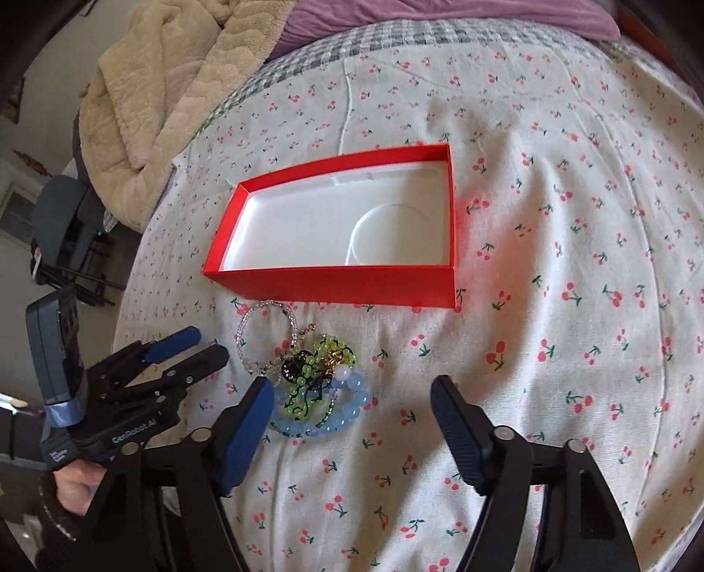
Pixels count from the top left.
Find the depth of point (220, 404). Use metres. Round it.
0.21
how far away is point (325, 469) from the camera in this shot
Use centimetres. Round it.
16
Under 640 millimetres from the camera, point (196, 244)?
yes
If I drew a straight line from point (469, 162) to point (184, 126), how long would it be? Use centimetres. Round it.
56
